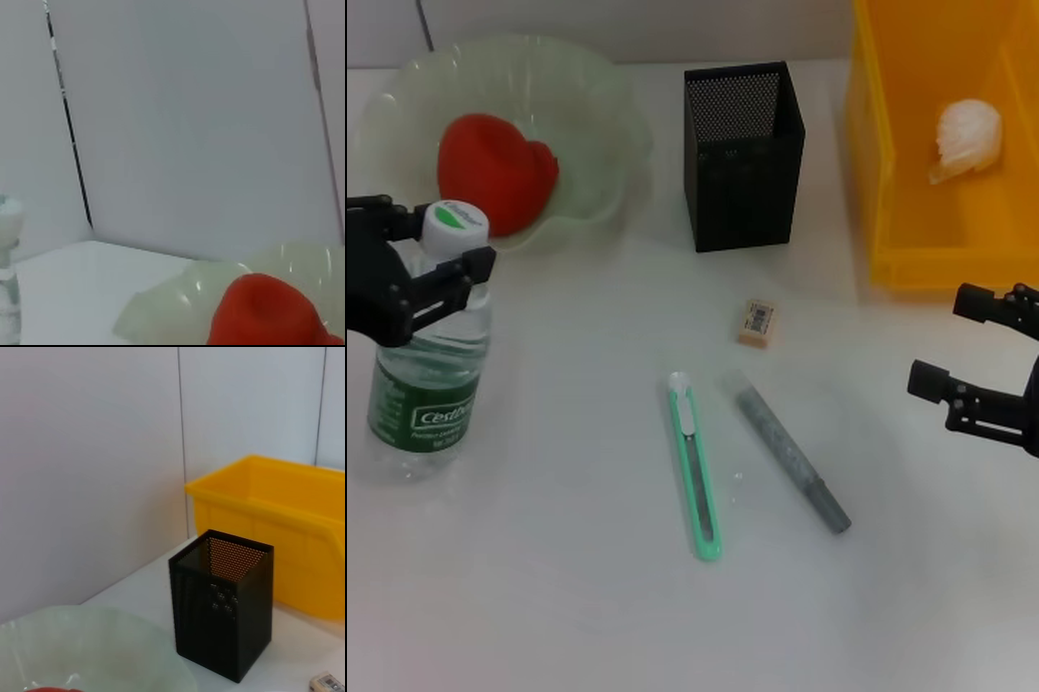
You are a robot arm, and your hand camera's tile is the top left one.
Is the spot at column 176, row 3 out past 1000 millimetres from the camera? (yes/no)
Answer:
no
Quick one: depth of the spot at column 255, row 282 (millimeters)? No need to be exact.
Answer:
From where the picture was taken, the spot at column 255, row 282 is about 547 millimetres away.
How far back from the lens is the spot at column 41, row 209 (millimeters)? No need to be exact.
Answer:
From where the picture was taken, the spot at column 41, row 209 is about 958 millimetres away.
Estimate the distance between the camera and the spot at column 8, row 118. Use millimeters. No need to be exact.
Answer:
Measured from the camera, the spot at column 8, row 118 is 925 millimetres away.
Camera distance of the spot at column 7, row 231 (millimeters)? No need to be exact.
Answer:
The distance between the lens and the spot at column 7, row 231 is 408 millimetres.
